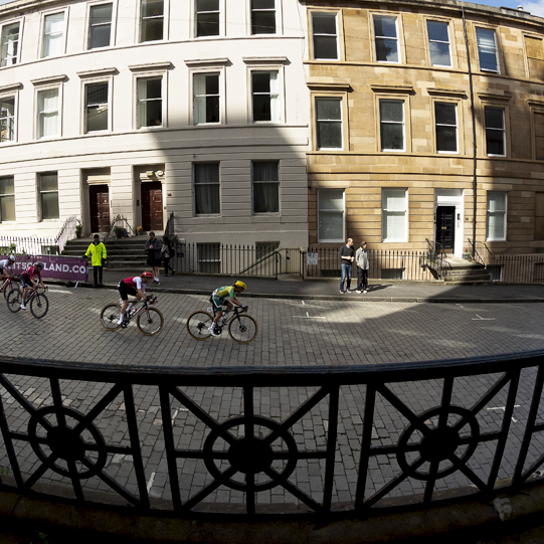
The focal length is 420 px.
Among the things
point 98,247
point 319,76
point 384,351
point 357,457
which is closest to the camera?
point 357,457

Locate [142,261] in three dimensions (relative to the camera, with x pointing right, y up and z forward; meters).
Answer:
(-5.69, 0.46, 18.56)

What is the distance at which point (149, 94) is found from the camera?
20477 mm

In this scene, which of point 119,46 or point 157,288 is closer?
point 157,288

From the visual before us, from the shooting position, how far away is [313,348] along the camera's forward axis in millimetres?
8825

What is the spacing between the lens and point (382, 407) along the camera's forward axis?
6037 mm

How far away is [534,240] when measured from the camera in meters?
23.1

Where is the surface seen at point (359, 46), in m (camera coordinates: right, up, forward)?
(4.24, 10.94, 19.99)

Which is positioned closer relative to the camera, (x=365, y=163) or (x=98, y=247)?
(x=98, y=247)

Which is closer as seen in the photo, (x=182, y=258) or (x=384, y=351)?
(x=384, y=351)

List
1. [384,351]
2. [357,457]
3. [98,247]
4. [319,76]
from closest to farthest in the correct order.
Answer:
1. [357,457]
2. [384,351]
3. [98,247]
4. [319,76]

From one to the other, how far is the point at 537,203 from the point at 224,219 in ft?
56.1

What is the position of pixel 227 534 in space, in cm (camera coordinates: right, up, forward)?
(-23, -138, 233)

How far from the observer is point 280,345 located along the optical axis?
902 centimetres

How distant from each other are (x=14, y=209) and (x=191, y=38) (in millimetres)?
13289

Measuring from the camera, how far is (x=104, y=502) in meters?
2.56

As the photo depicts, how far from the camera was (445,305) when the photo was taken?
14.1 m

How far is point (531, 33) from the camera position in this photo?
22.5 metres

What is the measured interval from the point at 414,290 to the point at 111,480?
49.6ft

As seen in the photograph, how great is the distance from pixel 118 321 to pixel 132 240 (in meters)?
10.5

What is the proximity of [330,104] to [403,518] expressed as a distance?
65.9 ft

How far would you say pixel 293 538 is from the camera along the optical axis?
7.61 feet

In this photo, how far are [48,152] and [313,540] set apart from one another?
23774 millimetres
